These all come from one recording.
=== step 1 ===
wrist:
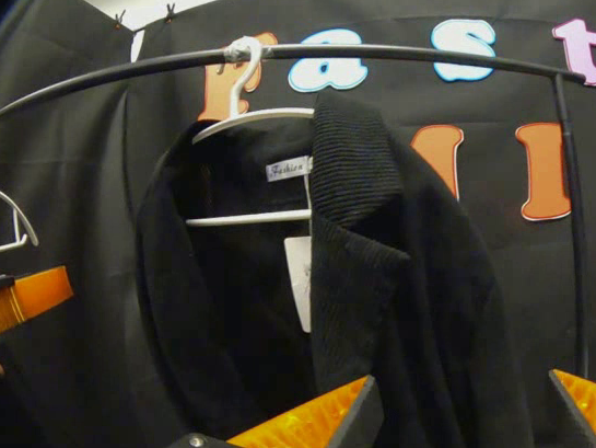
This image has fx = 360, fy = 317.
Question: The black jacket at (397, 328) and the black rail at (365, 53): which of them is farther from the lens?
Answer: black rail

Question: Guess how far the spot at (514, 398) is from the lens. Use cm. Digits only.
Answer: 18.5

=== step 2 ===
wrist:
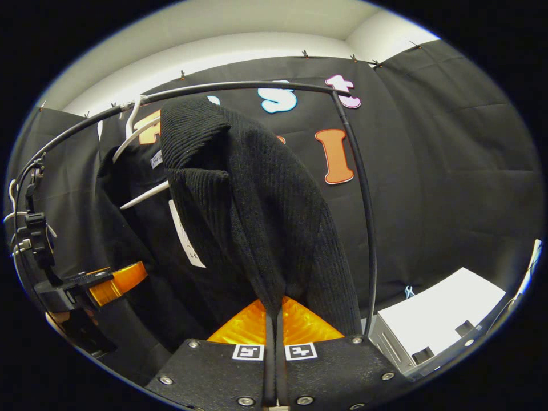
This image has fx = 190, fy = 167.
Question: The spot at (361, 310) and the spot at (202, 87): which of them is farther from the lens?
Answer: spot at (361, 310)

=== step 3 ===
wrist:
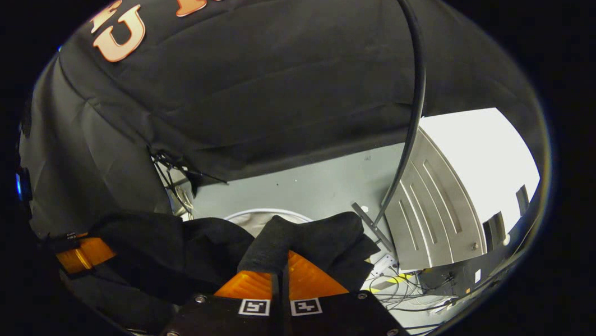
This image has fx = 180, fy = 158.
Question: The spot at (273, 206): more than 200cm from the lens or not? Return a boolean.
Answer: False

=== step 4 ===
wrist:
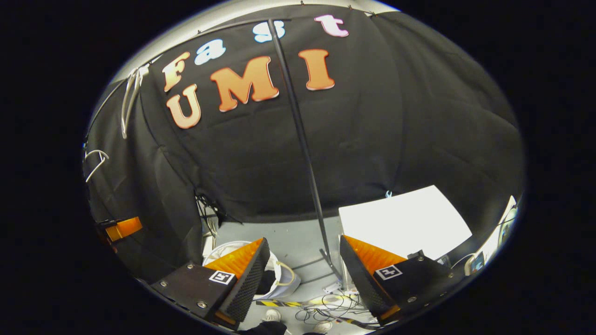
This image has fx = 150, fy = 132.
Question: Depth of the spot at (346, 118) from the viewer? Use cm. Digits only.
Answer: 83.9

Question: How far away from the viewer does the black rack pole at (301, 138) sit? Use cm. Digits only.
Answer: 36.4

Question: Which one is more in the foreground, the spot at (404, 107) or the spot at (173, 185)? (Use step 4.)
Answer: spot at (404, 107)

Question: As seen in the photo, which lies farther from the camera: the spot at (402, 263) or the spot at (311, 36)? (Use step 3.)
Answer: spot at (402, 263)

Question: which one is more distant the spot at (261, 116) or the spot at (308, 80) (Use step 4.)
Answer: spot at (261, 116)

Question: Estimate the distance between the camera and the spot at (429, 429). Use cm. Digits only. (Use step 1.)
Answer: 21.0

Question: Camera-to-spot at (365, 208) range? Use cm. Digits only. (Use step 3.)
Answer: 81.8

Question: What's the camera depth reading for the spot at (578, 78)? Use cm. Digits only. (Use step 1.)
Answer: 33.4

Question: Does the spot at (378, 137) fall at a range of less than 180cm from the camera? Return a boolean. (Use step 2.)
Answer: True

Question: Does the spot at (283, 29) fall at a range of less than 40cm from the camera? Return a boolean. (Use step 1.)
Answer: False

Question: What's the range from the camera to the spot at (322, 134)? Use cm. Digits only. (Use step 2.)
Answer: 85.9

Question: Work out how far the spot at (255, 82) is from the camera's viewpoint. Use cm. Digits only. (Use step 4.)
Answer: 67.7

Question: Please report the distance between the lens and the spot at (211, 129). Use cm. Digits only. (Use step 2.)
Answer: 11.1

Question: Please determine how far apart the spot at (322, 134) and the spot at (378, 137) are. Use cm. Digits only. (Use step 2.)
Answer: 37.5

